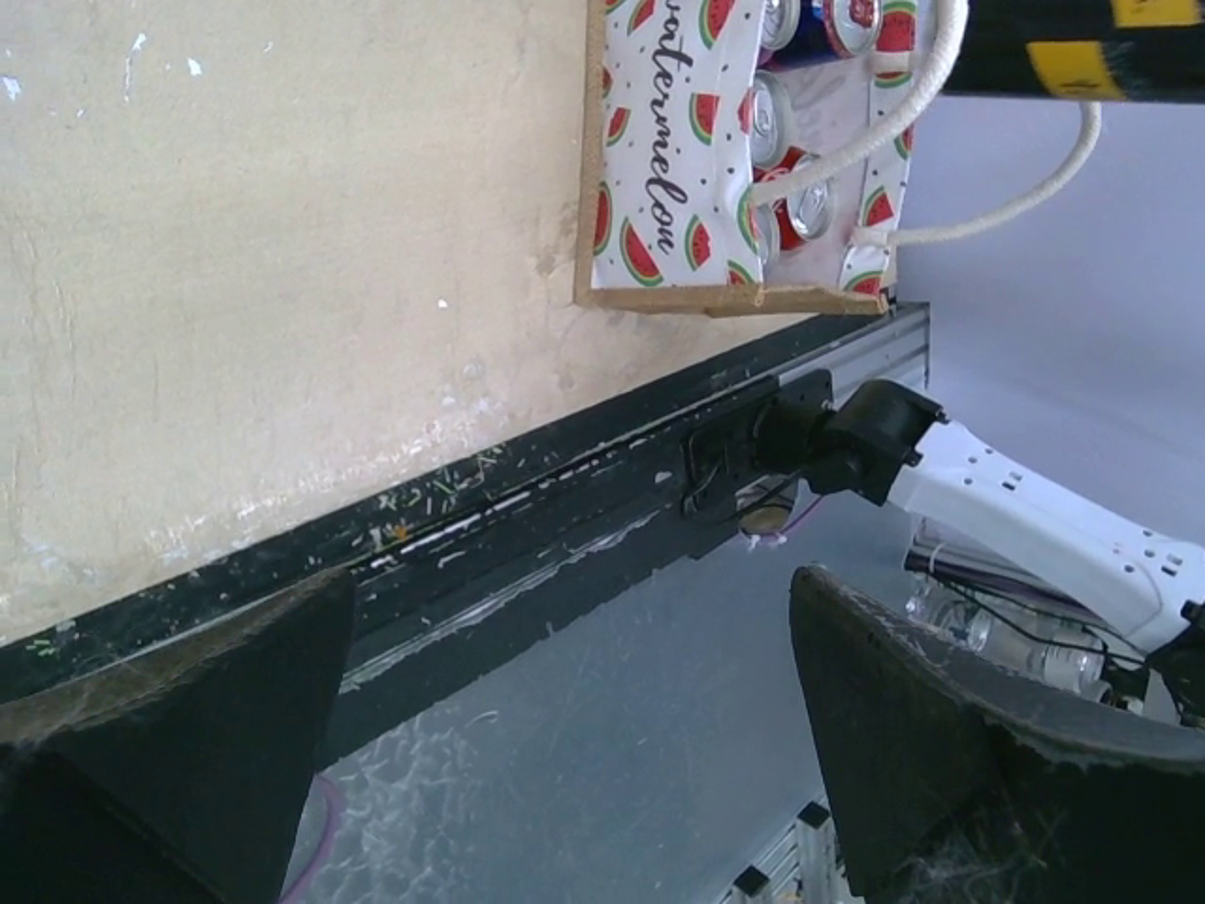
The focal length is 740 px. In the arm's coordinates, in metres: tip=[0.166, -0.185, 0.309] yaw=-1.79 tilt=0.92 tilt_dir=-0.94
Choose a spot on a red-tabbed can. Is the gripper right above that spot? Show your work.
Red-tabbed can: at (804, 211)
Going straight down, the gripper lands at: (204, 420)
Gap right in the image ≈ 0.328 m
Gap up in the image ≈ 0.119 m
Image right, in the arm's axes = (cos(yaw), sin(yaw)) = (cos(-1.79), sin(-1.79)) = (-0.217, -0.976)
Image up, in the arm's axes = (-sin(yaw), cos(yaw)) = (0.976, -0.217)
Move = gap right × image right + gap up × image up = 0.328 × (-0.217, -0.976) + 0.119 × (0.976, -0.217) = (0.045, -0.346) m
Target = tip + move = (0.166, -0.185) + (0.045, -0.346) = (0.211, -0.531) m
Length of the move = √(0.045² + (-0.346)²) = 0.349 m
Lined up (within 0.02 m)? 0.349 ≥ 0.02, so no
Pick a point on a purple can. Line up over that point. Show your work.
Purple can: at (804, 32)
Going straight down, the gripper lands at: (204, 420)
Gap right in the image ≈ 0.312 m
Gap up in the image ≈ 0.220 m
Image right, in the arm's axes = (cos(yaw), sin(yaw)) = (cos(-1.79), sin(-1.79)) = (-0.217, -0.976)
Image up, in the arm's axes = (-sin(yaw), cos(yaw)) = (0.976, -0.217)
Move = gap right × image right + gap up × image up = 0.312 × (-0.217, -0.976) + 0.220 × (0.976, -0.217) = (0.147, -0.352) m
Target = tip + move = (0.166, -0.185) + (0.147, -0.352) = (0.313, -0.537) m
Length of the move = √(0.147² + (-0.352)²) = 0.381 m
Lined up before the move (within 0.02 m)? 0.381 ≥ 0.02, so no
